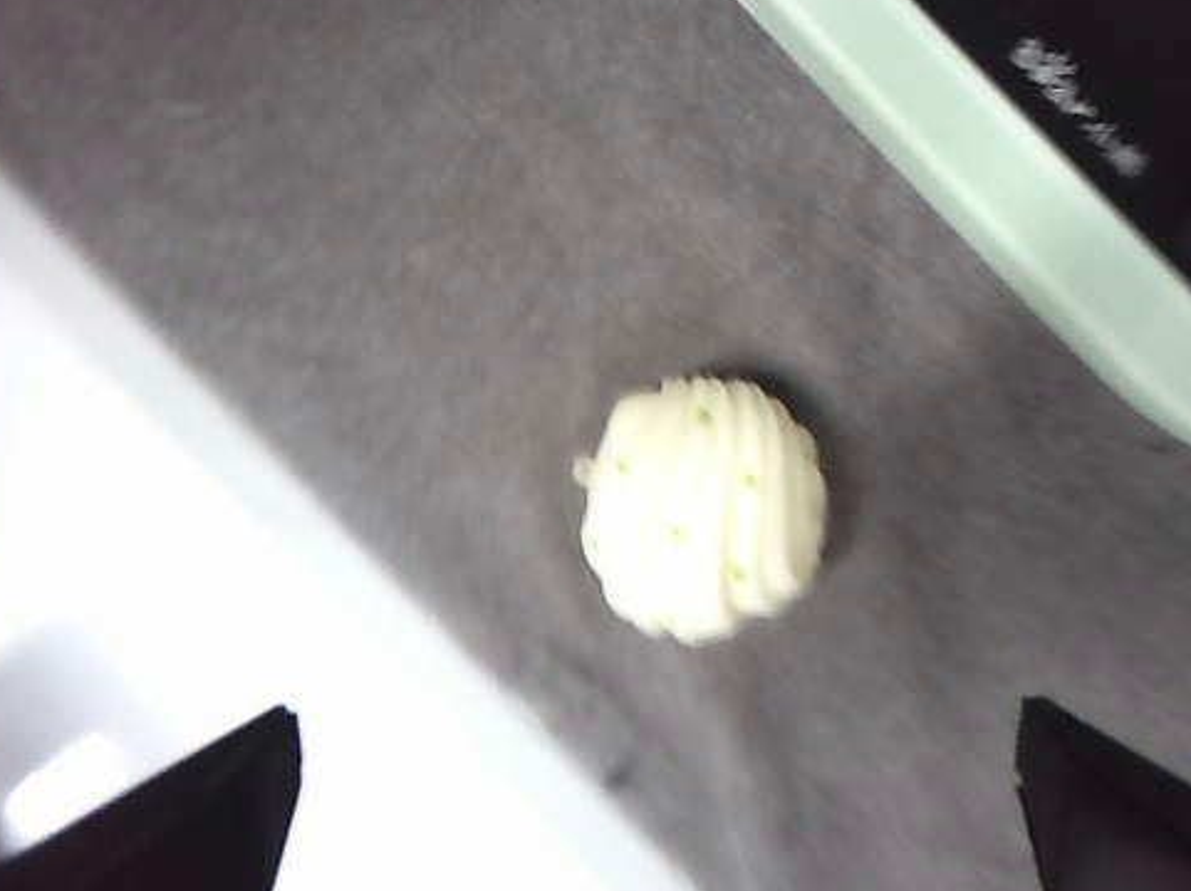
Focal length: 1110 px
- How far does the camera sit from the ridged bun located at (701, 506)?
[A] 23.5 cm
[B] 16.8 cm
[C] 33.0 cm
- [A] 23.5 cm
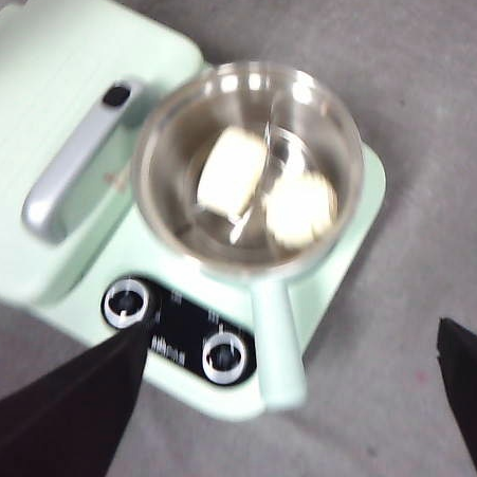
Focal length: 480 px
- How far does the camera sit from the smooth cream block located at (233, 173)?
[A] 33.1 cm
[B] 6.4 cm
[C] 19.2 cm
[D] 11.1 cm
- [A] 33.1 cm
